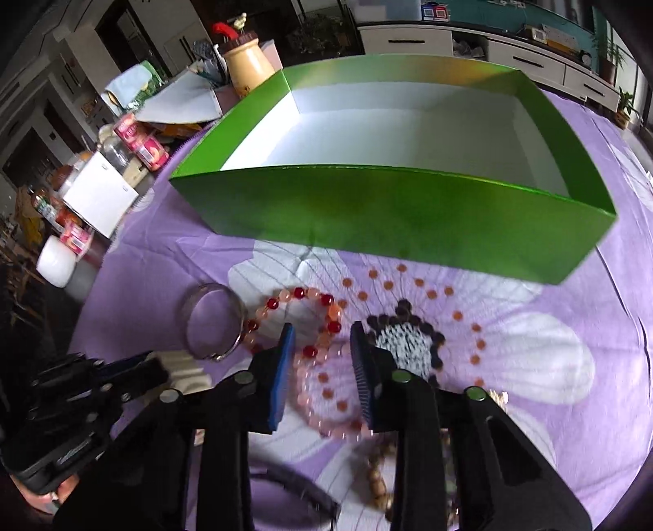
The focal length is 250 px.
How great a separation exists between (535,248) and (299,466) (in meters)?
0.173

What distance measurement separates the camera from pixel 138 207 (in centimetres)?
30.8

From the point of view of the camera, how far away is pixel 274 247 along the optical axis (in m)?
0.185

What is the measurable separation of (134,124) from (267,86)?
27.9cm

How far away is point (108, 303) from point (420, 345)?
1.086 feet

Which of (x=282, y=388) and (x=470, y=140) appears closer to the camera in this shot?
(x=282, y=388)

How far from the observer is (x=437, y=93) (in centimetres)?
20.4

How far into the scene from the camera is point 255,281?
0.572ft

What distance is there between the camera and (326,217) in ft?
0.454

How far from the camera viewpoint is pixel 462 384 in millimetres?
108

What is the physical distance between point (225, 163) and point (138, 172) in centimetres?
34.8

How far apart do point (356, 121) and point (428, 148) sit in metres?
0.095

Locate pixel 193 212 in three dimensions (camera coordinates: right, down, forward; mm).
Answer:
(-141, -58, 243)

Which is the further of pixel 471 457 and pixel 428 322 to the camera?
pixel 428 322

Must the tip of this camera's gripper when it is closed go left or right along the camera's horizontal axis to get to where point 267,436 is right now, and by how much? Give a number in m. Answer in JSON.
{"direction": "left", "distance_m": 0.034}

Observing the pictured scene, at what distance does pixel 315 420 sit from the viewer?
0.120 metres

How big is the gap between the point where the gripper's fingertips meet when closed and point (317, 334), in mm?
17

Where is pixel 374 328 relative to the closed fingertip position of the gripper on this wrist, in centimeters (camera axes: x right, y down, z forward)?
(2.8, -0.1, 0.8)

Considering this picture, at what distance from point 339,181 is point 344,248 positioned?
0.204 ft

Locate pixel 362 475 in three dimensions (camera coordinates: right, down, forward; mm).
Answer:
(21, 111, 98)

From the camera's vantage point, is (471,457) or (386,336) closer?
(471,457)

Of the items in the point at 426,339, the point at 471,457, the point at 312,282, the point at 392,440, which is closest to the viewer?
the point at 471,457

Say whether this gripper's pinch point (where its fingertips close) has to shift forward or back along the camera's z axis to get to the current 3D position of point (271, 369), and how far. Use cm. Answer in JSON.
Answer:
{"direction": "back", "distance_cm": 4.6}

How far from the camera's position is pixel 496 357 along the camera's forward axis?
0.354ft

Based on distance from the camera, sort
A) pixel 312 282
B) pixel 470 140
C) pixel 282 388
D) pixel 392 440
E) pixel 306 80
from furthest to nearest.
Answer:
pixel 306 80, pixel 470 140, pixel 312 282, pixel 392 440, pixel 282 388

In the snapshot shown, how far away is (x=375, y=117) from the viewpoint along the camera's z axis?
24.3 centimetres

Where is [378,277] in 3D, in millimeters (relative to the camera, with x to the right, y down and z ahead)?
(34, 8, 151)
